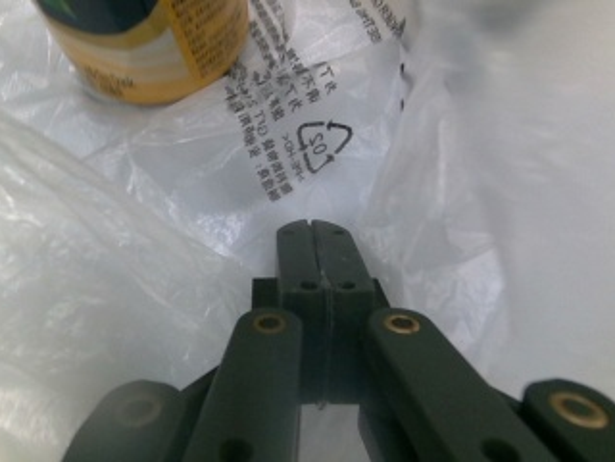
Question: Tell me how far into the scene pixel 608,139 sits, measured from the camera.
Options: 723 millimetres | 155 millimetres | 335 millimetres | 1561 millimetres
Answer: 155 millimetres

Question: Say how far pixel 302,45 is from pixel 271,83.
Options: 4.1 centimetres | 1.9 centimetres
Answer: 1.9 centimetres

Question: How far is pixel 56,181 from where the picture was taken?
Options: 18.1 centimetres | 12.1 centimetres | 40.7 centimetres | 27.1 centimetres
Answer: 12.1 centimetres

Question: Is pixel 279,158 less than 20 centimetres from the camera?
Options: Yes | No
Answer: Yes

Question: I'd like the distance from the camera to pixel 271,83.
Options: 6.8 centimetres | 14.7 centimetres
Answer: 14.7 centimetres

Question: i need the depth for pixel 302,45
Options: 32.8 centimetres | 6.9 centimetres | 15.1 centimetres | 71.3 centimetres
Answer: 15.1 centimetres

